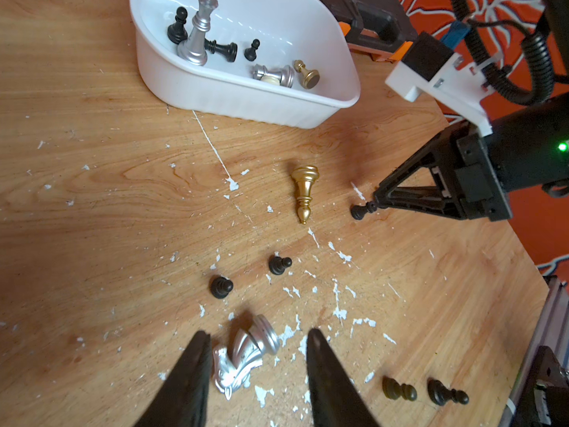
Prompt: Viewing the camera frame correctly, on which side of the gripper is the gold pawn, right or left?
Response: Right

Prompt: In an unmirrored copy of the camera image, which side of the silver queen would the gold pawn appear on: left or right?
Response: Right

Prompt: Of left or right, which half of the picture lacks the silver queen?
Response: Right

